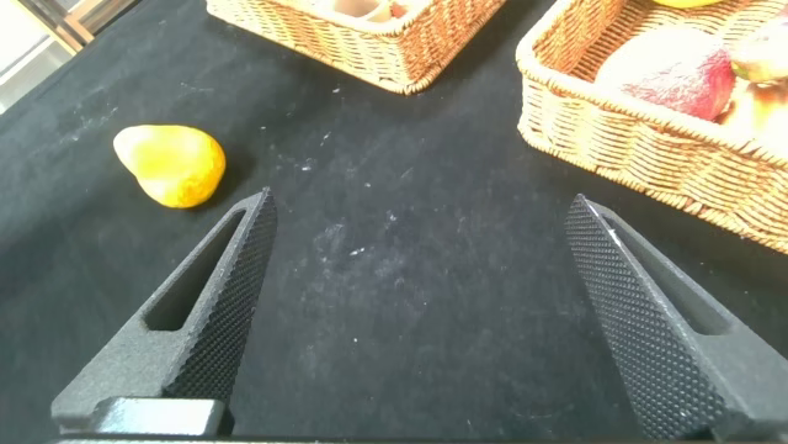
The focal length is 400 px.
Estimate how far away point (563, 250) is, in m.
0.25
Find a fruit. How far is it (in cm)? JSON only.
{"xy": [170, 154], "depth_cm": 32.8}
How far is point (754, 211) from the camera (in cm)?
20.8
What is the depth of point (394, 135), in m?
0.34
